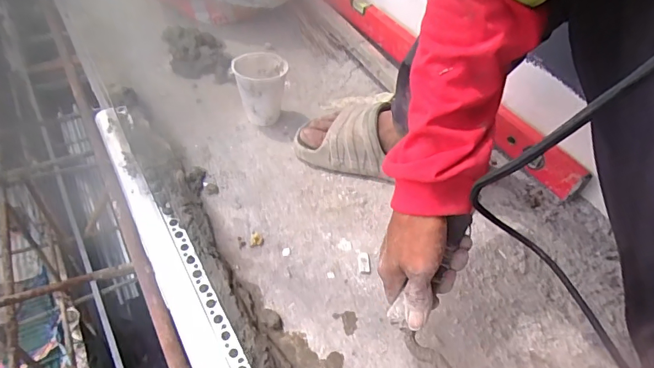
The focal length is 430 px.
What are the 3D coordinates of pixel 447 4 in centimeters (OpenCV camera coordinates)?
(8.8, -13.2, 31.7)

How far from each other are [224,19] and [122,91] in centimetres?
27.1

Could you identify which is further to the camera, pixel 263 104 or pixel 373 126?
pixel 263 104

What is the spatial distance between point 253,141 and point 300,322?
29.2cm

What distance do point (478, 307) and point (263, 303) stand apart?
24.0cm

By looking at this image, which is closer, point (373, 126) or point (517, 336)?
point (517, 336)

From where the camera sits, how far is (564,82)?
560 millimetres

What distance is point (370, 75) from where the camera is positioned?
757 millimetres

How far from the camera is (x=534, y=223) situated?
573 millimetres

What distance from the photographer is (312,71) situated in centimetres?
77.7

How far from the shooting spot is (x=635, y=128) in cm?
30.4

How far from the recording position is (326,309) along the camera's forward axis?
471mm

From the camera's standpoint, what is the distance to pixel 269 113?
646 mm

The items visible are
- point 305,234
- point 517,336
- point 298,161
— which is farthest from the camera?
point 298,161

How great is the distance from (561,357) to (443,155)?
0.908 feet

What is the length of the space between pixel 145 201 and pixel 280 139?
0.212 m

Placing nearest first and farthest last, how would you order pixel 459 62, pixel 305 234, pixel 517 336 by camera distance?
1. pixel 459 62
2. pixel 517 336
3. pixel 305 234

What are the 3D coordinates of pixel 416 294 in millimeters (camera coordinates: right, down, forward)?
(73, 91, 355)

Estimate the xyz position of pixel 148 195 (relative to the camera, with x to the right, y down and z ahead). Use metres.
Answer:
(-0.225, 0.014, 0.544)

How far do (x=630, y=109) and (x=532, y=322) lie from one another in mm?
266

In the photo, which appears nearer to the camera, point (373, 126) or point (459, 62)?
point (459, 62)

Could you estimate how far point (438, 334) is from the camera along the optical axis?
1.508ft

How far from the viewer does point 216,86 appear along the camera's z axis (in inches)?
29.31
